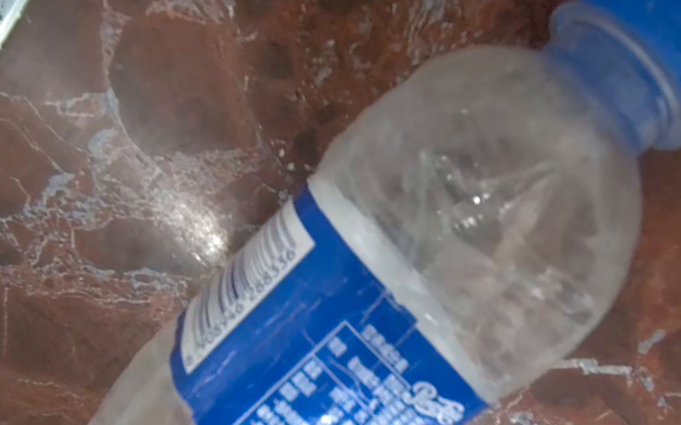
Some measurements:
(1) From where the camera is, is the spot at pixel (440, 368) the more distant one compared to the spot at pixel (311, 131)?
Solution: no
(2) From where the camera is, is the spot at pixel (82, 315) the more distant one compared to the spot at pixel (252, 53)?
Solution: yes
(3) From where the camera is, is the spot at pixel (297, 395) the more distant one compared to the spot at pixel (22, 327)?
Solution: no
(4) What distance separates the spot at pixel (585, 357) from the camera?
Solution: 14.1 cm, roughly.
